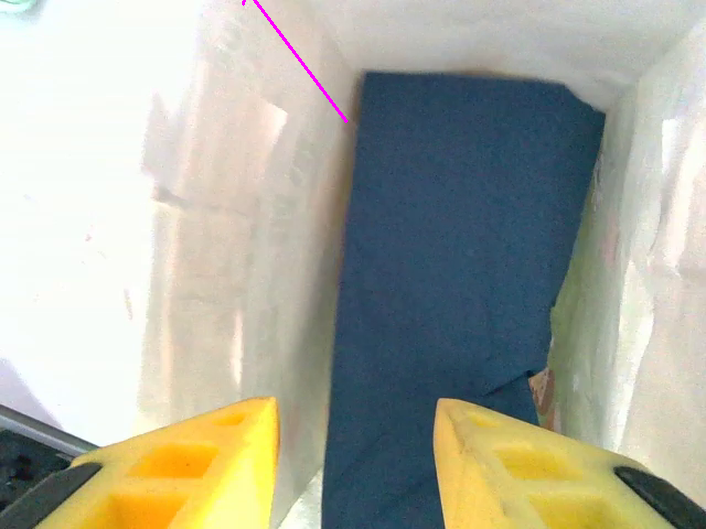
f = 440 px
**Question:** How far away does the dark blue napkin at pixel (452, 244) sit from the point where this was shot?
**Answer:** 170 mm

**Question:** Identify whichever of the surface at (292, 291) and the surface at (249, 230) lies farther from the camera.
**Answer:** the surface at (292, 291)

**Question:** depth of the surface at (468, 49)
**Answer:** 149 mm

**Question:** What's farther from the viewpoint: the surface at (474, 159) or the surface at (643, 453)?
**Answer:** the surface at (474, 159)

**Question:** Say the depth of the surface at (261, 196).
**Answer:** 141 mm

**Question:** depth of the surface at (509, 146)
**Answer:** 172 mm

